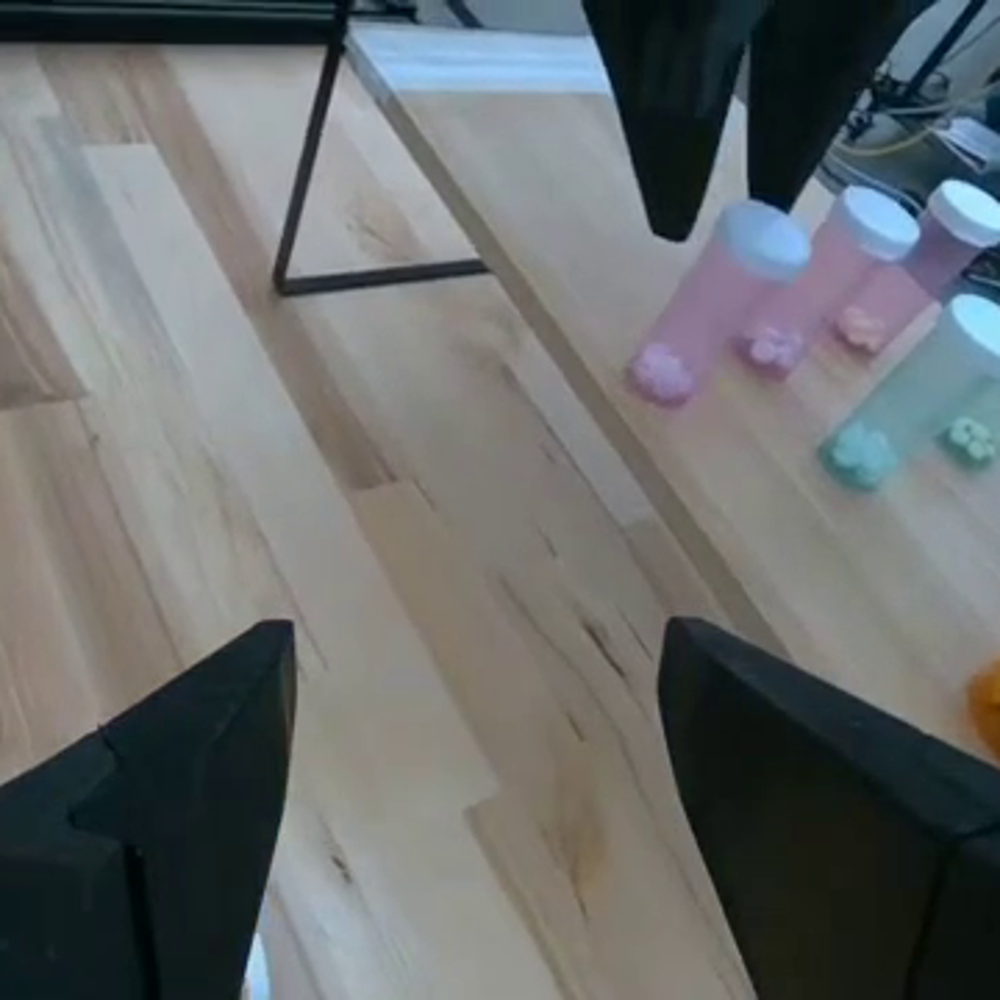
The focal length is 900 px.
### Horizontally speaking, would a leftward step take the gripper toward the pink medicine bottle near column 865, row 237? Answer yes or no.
No.

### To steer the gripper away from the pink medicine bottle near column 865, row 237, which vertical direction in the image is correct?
down

